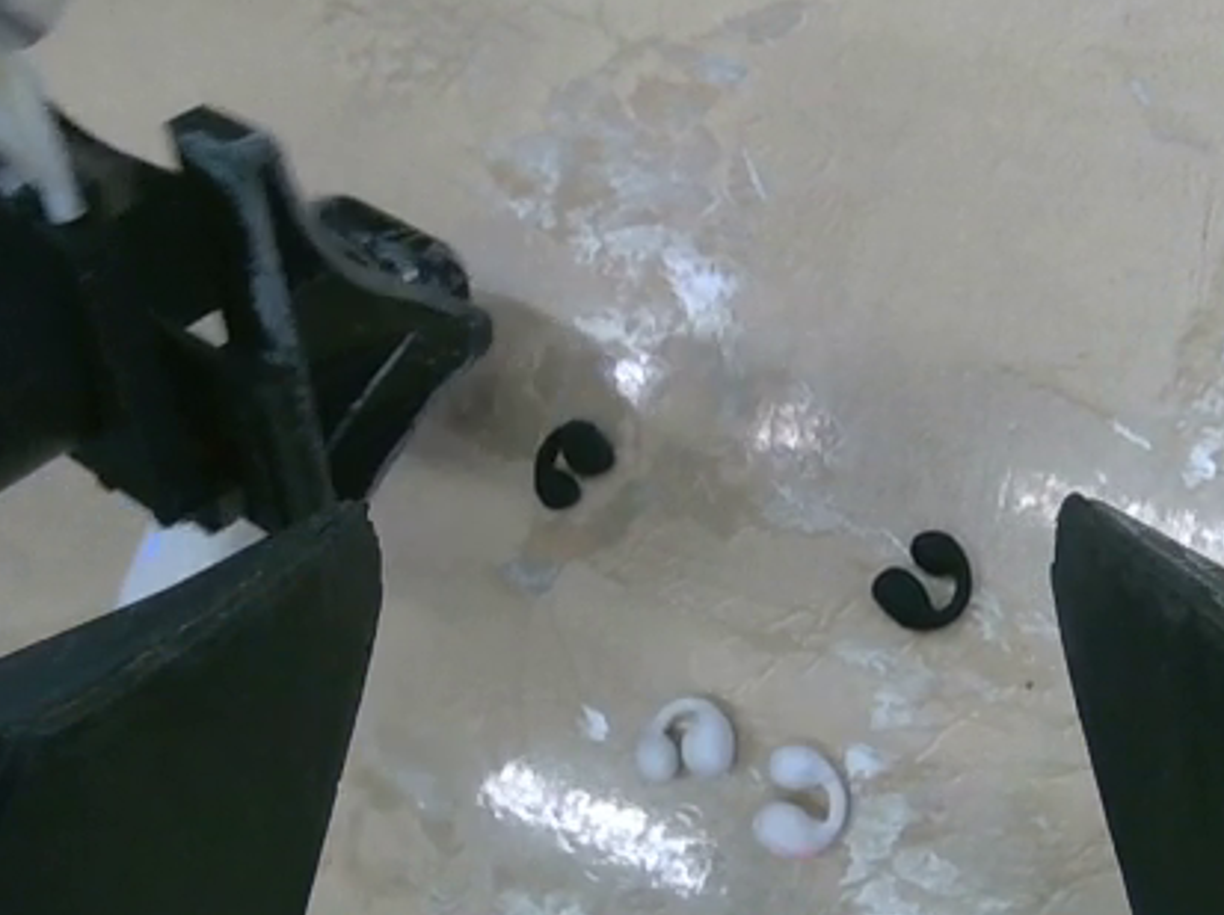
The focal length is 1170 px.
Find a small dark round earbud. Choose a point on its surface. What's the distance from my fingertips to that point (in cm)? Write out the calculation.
Where the fingertips would meet: pixel (712, 525), depth ≈ 14.9 cm
Small dark round earbud: pixel (940, 558), depth ≈ 30.7 cm
Forward = object depth - fingertip depth = 30.7 - 14.9 = 15.8 cm
Right of the fingertips ≈ 5.9 cm
Down from the fingertips ≈ 2.8 cm
Straight-line distance = √(forward² + right² + down²) = √(15.8² + 5.9² + 2.8²) = 17.1 cm
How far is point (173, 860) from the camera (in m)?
0.093
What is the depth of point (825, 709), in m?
0.313
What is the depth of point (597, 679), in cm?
33.5
